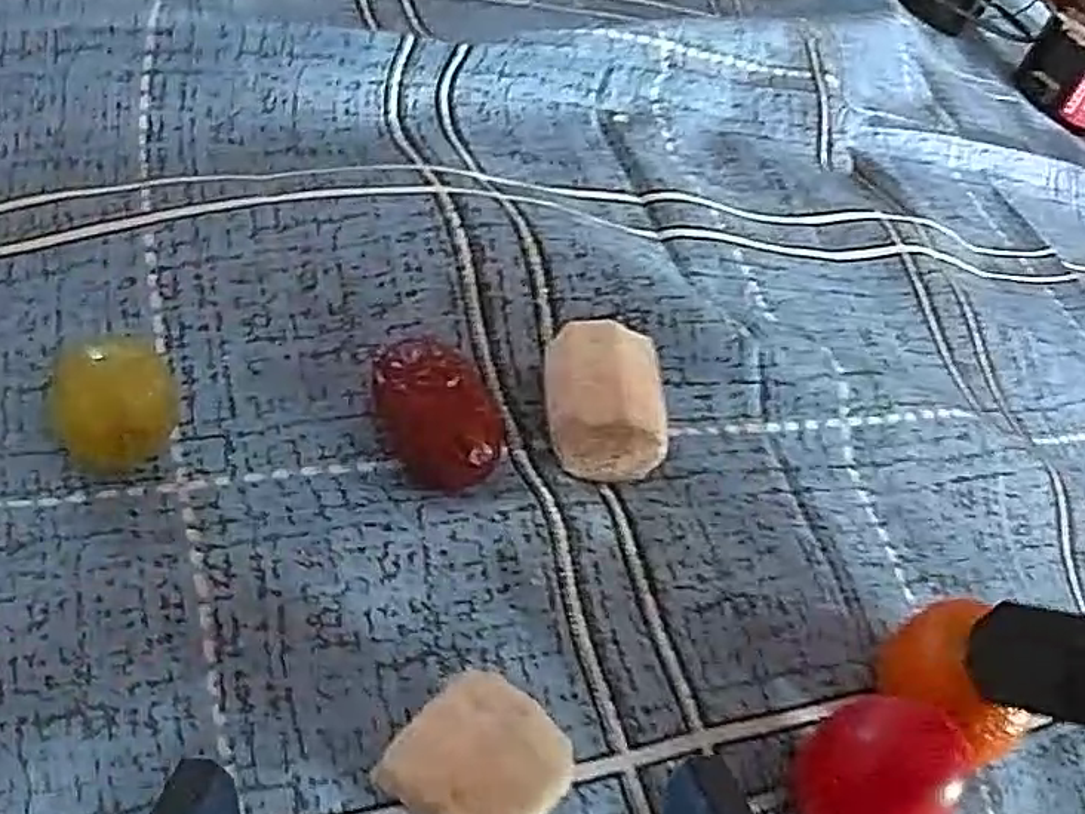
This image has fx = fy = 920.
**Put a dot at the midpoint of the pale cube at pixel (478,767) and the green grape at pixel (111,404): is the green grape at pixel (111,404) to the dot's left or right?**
left

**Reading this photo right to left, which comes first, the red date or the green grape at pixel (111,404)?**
the red date

